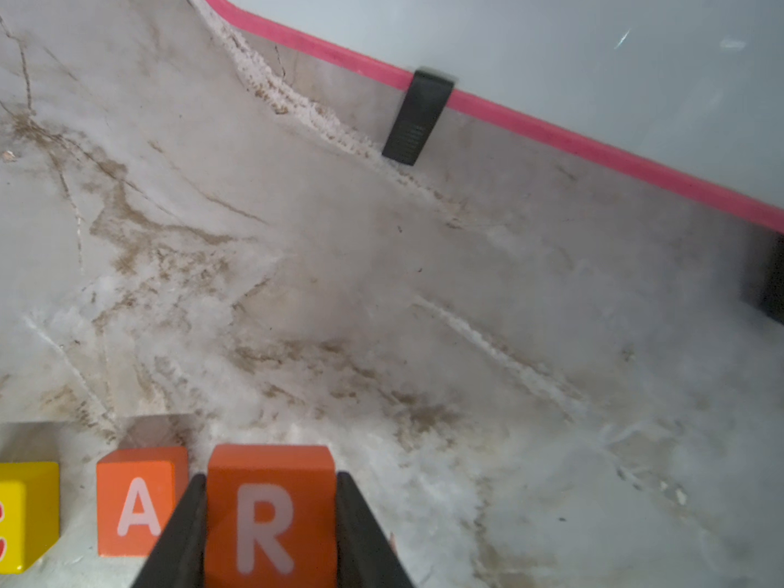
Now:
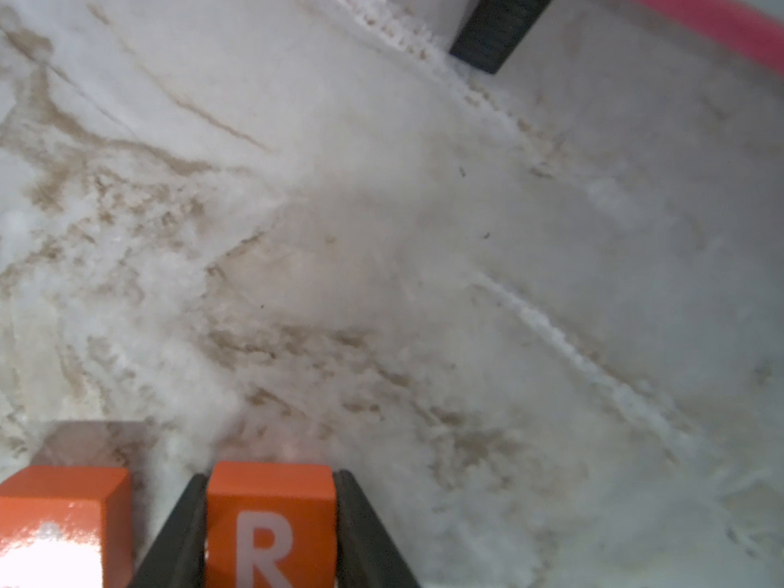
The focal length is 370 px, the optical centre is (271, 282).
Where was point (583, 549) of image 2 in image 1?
[512, 490]
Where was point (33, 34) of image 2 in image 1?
[114, 163]
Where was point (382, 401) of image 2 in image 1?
[357, 390]
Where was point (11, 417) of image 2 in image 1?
[105, 415]
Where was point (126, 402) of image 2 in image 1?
[182, 400]
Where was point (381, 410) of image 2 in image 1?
[357, 395]
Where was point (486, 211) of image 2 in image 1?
[418, 254]
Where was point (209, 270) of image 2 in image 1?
[234, 306]
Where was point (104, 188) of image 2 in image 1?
[162, 257]
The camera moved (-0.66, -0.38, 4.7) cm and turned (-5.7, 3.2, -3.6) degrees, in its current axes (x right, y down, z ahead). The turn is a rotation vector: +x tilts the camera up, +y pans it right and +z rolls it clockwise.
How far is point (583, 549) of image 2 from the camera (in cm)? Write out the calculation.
Same point in image 1: (512, 490)
Lens distortion: small, but non-square pixels can throw off triangulation
Depth: about 9.5 cm
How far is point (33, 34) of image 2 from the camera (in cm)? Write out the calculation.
Same point in image 1: (114, 163)
Lens distortion: small, but non-square pixels can throw off triangulation
Depth: about 10.1 cm
